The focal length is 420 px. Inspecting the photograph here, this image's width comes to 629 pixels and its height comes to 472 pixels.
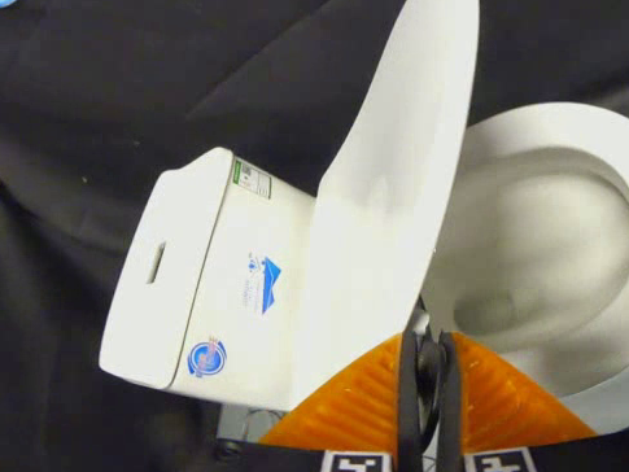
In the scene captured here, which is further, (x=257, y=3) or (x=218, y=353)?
(x=257, y=3)

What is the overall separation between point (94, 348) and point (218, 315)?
0.81 m

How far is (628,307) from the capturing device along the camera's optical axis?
272 mm

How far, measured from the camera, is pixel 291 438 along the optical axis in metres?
0.10

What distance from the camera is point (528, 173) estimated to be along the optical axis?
0.43 metres

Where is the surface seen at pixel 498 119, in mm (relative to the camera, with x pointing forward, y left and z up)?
(453, -217, 157)

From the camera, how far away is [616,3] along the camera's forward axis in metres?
0.47

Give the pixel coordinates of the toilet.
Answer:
(414, 231)

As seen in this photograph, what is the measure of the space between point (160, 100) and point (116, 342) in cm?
50.7

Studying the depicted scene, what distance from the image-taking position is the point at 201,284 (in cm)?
46.4

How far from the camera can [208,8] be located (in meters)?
0.57

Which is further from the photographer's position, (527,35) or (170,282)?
(527,35)

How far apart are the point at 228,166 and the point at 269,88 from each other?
0.25 metres

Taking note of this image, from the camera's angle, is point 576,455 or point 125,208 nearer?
point 576,455

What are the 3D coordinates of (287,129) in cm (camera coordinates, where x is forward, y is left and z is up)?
(79.5, 5.8, 23.1)

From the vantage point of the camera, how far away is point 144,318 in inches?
18.93

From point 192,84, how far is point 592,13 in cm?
72.3

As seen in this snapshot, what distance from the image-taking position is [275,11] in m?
0.58
